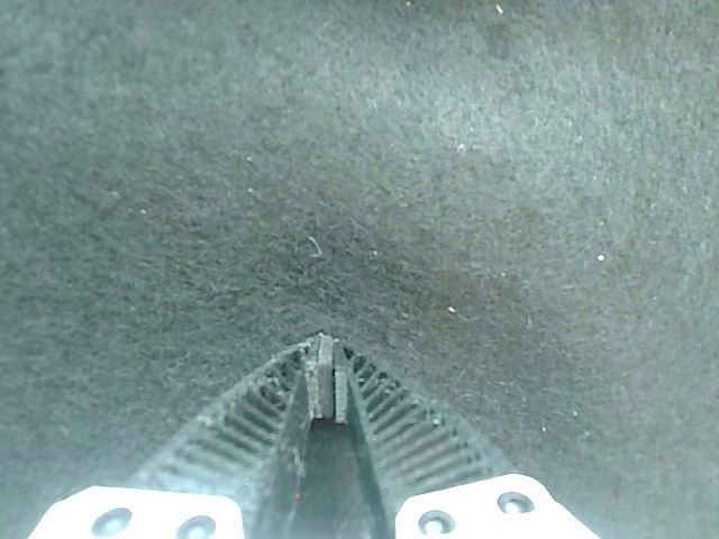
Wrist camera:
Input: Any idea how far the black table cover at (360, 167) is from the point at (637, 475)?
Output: That's roughly 0.094 metres.
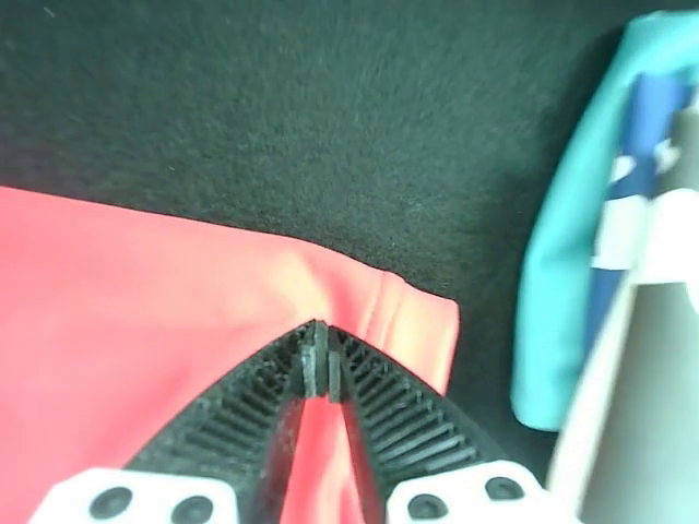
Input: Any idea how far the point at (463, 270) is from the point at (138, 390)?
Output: That's roughly 0.115 metres.
